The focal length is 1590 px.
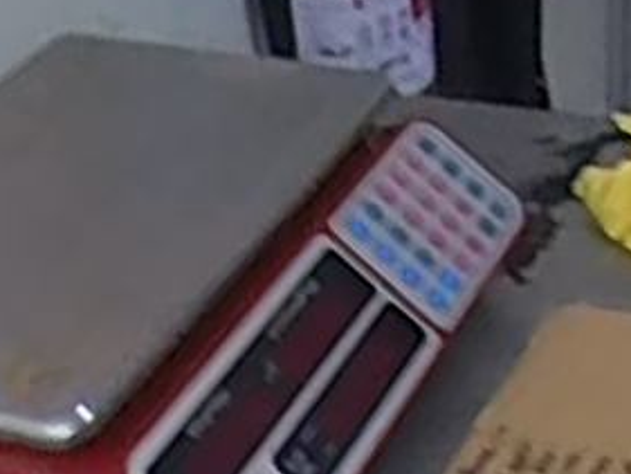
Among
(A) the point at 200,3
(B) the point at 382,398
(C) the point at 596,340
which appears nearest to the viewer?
(B) the point at 382,398

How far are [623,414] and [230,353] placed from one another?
265mm

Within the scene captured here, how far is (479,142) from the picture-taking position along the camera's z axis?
103.0cm

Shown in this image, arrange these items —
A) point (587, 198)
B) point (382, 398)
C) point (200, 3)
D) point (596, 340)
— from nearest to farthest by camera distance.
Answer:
point (382, 398), point (596, 340), point (587, 198), point (200, 3)

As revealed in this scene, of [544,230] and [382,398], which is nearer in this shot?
[382,398]

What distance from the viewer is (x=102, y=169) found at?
32.74 inches

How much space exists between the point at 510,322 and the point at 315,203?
150 millimetres

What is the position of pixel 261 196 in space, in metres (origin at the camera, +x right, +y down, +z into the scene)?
(-0.028, -0.021, 0.830)

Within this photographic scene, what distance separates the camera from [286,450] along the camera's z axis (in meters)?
0.71

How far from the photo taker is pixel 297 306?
30.11 inches

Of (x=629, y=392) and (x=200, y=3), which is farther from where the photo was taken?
(x=200, y=3)

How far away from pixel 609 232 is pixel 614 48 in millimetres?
1384

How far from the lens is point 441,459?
0.78 m

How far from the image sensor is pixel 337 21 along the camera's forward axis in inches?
54.90

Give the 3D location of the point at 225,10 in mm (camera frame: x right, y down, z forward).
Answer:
(-78, -195, 1383)

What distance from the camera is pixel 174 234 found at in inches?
32.17

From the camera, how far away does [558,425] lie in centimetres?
89.2

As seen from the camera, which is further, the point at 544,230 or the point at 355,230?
the point at 544,230

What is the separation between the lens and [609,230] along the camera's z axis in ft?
3.10

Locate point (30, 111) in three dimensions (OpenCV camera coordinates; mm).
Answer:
(-152, -67, 848)

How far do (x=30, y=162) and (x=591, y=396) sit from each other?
1.091 feet

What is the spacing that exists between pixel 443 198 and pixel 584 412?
145mm

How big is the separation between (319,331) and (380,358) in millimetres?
38
